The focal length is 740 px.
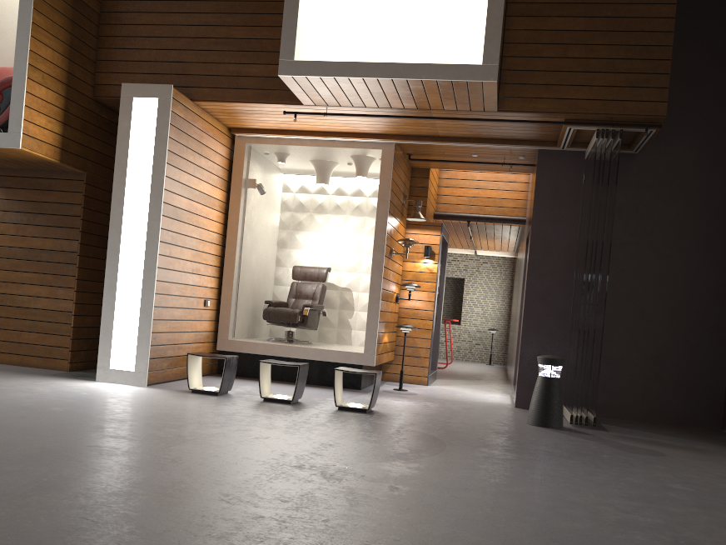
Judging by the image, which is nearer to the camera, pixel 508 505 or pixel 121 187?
pixel 508 505

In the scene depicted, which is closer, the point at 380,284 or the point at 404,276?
the point at 380,284

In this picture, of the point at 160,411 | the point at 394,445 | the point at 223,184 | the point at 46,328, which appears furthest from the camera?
the point at 223,184

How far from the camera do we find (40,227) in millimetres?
8311

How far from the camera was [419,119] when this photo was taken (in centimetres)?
802

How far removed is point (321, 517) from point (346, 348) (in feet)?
20.3

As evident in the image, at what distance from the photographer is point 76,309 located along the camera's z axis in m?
8.20

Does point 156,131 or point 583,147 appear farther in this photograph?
point 583,147

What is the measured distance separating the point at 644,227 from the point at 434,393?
3204 mm

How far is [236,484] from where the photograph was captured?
12.4 ft

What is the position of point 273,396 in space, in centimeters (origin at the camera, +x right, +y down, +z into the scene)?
(-89, 123, 725)

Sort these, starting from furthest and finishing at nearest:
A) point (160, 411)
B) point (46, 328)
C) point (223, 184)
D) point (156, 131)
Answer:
point (223, 184)
point (46, 328)
point (156, 131)
point (160, 411)

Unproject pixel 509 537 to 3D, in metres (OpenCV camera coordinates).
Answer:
(0.66, 1.19, 3.25)

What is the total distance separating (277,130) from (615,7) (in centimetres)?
396

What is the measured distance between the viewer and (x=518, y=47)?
7485mm

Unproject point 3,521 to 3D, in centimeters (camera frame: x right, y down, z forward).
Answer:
(-142, 98, 284)

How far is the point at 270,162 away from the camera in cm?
1026

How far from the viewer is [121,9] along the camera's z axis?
8.31 metres

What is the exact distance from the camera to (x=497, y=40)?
21.6 ft

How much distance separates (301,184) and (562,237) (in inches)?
157

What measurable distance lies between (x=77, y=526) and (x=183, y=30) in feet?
21.2

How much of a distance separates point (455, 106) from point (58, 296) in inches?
189

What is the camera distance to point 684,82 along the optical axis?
28.0 feet
